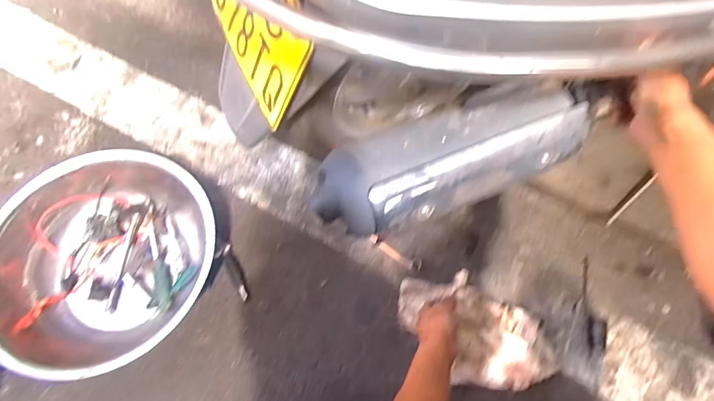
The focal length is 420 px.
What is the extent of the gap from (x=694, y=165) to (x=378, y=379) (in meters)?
0.546

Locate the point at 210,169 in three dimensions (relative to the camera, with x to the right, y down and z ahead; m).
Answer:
(-0.304, -0.065, 0.855)

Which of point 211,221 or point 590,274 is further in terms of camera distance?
point 590,274

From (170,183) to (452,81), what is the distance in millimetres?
523

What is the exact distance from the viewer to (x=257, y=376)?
70.6 centimetres

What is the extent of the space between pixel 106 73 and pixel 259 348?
65.8 cm

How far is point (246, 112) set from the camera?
0.529 m

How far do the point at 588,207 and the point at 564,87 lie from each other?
352mm

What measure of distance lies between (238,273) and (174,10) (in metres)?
0.688

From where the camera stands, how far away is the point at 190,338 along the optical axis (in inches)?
28.35

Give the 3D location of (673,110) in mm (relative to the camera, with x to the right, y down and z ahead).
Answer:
(315, -90, 419)

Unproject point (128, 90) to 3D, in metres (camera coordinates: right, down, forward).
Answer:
(-0.482, -0.232, 0.862)

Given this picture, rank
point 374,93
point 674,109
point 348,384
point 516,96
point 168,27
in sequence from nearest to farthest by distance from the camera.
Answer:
point 674,109 → point 516,96 → point 374,93 → point 348,384 → point 168,27

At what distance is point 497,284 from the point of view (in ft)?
2.564

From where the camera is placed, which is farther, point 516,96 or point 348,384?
point 348,384

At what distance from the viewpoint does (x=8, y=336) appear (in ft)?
2.217

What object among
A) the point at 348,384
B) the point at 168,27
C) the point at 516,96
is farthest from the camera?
the point at 168,27

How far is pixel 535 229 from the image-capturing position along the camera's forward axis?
827 mm

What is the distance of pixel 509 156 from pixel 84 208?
747mm

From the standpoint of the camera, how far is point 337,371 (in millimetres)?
709

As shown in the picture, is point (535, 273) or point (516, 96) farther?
point (535, 273)

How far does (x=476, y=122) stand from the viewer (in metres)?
0.508

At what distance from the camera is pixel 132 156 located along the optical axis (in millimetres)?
787
